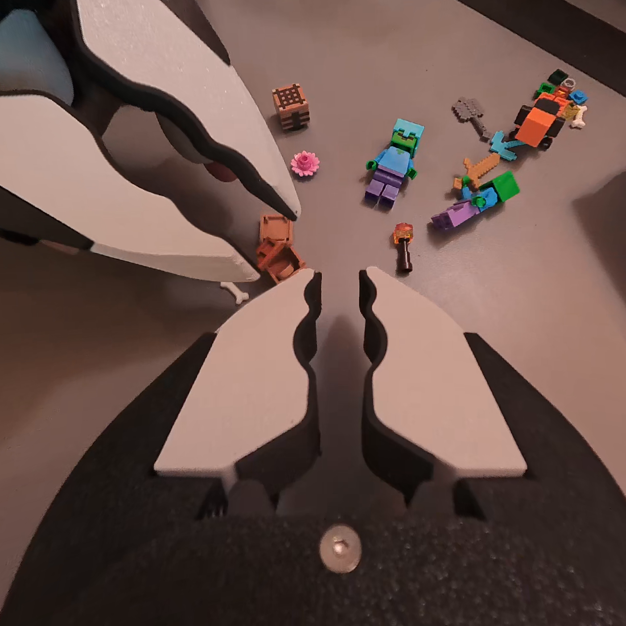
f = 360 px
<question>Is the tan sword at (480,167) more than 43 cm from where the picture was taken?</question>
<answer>Nope.</answer>
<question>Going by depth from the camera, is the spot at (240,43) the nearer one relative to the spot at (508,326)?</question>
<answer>Nope.</answer>
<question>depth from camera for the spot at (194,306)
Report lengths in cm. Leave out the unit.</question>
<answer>17.5</answer>
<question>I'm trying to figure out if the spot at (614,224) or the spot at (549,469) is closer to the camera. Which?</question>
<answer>spot at (549,469)</answer>
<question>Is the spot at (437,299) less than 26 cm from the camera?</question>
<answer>Yep.</answer>
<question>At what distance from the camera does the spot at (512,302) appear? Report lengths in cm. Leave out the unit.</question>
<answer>16.3</answer>
